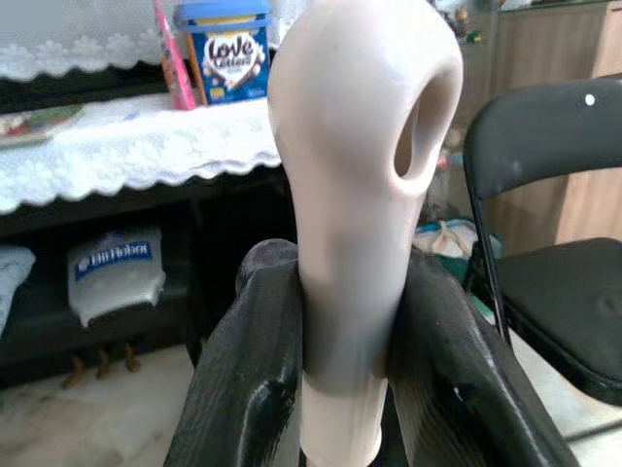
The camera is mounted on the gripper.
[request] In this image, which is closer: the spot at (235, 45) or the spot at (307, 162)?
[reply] spot at (307, 162)
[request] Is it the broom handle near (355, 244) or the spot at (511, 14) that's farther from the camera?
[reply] spot at (511, 14)
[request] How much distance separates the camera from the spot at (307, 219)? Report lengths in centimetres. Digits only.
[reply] 6.7
